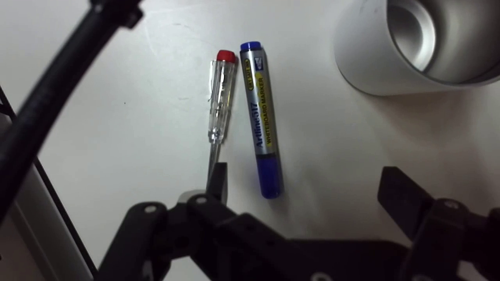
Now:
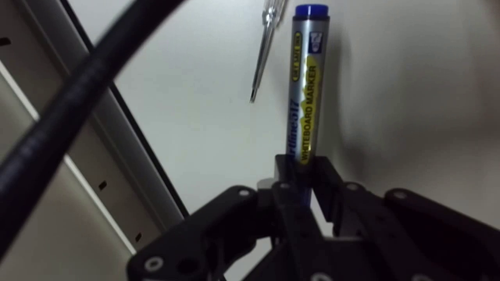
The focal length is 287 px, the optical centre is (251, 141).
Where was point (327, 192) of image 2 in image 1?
on the gripper
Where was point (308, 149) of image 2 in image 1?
moved
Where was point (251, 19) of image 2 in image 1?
[199, 139]
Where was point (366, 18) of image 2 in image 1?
[297, 131]
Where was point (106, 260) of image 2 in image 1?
out of view
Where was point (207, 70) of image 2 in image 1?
[160, 188]
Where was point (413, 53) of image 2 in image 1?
[342, 155]
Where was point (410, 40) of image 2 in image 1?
[336, 144]
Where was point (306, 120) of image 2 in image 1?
moved
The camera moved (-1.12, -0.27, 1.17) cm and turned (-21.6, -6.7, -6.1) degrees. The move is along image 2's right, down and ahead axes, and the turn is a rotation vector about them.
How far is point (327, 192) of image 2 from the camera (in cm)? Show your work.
Match in image 1: it moves with the camera, so can't triangulate
Depth by eye ≈ 14.1 cm
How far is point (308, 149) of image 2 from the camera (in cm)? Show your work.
Match in image 1: it moved, so can't triangulate
Depth by eye ≈ 16.2 cm
